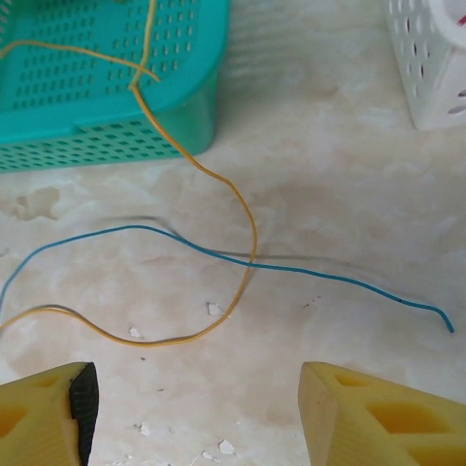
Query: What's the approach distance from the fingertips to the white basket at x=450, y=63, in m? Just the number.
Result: 0.100
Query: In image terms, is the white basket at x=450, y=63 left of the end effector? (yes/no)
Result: No.
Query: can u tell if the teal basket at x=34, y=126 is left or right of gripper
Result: left
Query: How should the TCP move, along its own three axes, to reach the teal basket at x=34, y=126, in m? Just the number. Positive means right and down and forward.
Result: (-0.069, -0.044, 0.099)
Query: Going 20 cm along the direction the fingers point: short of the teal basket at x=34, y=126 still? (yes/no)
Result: No.
